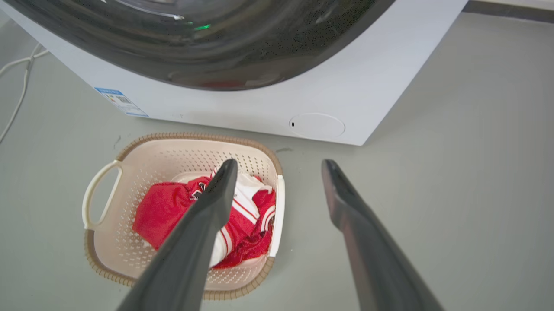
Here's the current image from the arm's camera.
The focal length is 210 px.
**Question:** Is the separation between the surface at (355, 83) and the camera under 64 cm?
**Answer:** Yes.

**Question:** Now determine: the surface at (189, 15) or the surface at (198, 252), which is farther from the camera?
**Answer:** That would be the surface at (189, 15).

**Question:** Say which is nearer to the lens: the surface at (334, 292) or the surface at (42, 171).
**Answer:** The surface at (334, 292) is closer.

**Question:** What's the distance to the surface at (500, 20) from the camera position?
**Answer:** Looks like 66 cm.

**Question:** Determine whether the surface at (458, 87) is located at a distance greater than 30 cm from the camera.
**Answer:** Yes.

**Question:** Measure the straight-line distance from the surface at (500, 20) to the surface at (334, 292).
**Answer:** They're about 99 cm apart.

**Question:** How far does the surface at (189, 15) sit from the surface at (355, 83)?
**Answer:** approx 24 cm

